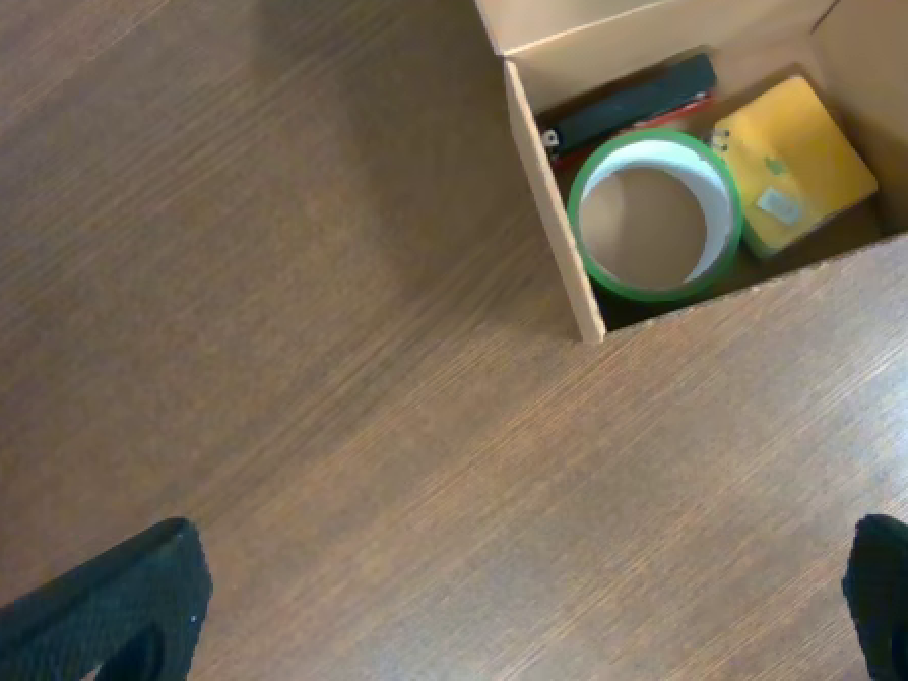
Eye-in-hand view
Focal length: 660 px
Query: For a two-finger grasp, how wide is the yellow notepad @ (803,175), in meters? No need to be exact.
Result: 0.07 m.
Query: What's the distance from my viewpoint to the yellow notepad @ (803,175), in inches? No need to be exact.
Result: 14 in.
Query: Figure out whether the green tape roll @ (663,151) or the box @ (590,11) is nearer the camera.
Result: The box.
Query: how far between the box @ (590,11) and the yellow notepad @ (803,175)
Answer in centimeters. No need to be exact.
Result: 15 cm.
